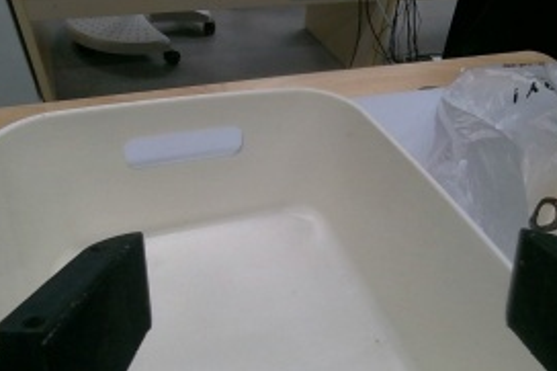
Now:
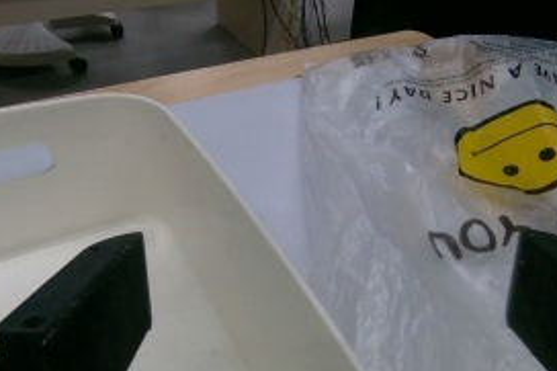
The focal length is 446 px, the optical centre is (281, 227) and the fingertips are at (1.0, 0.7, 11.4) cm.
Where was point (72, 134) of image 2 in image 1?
[264, 122]
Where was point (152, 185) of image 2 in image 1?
[321, 178]
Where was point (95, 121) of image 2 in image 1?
[286, 113]
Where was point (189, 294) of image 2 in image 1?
[348, 285]
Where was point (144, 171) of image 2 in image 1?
[317, 163]
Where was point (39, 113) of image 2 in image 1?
[243, 101]
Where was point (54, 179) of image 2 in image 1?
[238, 162]
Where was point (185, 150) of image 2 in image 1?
[378, 148]
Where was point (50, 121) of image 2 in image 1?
[249, 109]
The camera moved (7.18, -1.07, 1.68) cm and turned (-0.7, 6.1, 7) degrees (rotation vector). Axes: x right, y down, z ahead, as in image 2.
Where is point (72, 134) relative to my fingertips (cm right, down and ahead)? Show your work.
Same point in image 1: (264, 122)
Lens distortion: small
With the camera's turn undone = (264, 122) rotated by (0.7, -6.1, -7) degrees = (203, 121)
Disparity in x = 203 - 72 = 131 px
Pixels from centre = 203 - 281 = -78 px
Depth = (focal length * move right - pixels from centre * move ahead) / disparity = (446 * 7.18 - (-78) * 1.68) / 131 = (3202.28 - (-131.04)) / 131 = 3333.32 / 131 = 25.4 cm
Right of the camera = (x - centre x) * depth / focal length = (72 - 281) * 25.4 / 446 = -11.9 cm
Down from the camera = (y - centre y) * depth / focal length = (134 - 227) * 25.4 / 446 = -5.3 cm
From the fingertips = (right, down, depth) - fingertips = (-11.9, -5.3, 25.4) - (1.0, 0.7, 11.4) = (-12.9, -6.0, 14.0) cm
Between the fingers? no
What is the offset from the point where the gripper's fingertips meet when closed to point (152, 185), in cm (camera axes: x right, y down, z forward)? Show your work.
Same point in image 1: (321, 178)
Lens distortion: small
With the camera's turn undone = (321, 178) rotated by (0.7, -6.1, -7) degrees = (267, 171)
Disparity in x = 267 - 152 = 115 px
Pixels from centre = 267 - 281 = -14 px
Depth = (focal length * move right - pixels from centre * move ahead) / disparity = (446 * 7.18 - (-14) * 1.68) / 115 = (3202.28 - (-23.52)) / 115 = 3225.8 / 115 = 28.1 cm
Right of the camera = (x - centre x) * depth / focal length = (152 - 281) * 28.1 / 446 = -8.1 cm
Down from the camera = (y - centre y) * depth / focal length = (185 - 227) * 28.1 / 446 = -2.6 cm
From the fingertips = (right, down, depth) - fingertips = (-8.1, -2.6, 28.1) - (1.0, 0.7, 11.4) = (-9.1, -3.3, 16.7) cm
Between the fingers? no
